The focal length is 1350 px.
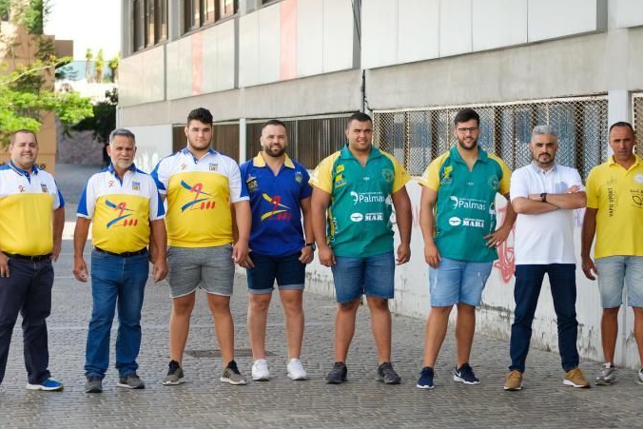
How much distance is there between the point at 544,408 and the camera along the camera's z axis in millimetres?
8472

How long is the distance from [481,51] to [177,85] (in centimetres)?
1286

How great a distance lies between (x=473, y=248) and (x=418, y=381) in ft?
3.25

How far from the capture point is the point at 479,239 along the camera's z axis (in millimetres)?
9217

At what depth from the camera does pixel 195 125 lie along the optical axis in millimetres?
9225

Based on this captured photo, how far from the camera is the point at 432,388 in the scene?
9195mm

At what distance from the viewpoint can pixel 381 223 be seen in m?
9.38

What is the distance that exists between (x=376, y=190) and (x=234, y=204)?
0.98 meters

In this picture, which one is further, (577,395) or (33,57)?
(33,57)

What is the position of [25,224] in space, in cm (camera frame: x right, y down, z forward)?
(-193, 7, 879)

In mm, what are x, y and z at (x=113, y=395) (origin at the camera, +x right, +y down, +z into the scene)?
(-1364, 1186, 8878)

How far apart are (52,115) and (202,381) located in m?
41.7

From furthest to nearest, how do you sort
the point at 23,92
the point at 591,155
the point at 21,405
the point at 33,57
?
the point at 33,57
the point at 23,92
the point at 591,155
the point at 21,405

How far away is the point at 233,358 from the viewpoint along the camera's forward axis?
375 inches

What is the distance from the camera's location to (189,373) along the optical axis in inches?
388

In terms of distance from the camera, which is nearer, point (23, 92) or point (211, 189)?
point (211, 189)

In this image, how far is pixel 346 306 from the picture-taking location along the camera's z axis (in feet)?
31.4

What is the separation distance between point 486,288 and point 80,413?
5.45 meters

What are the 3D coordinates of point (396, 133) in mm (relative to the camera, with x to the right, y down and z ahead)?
(836, -905, 15173)

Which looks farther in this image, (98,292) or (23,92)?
(23,92)

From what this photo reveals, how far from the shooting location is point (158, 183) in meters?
9.21

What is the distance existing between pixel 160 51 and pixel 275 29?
780cm

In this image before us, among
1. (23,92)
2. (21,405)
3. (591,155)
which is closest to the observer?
(21,405)
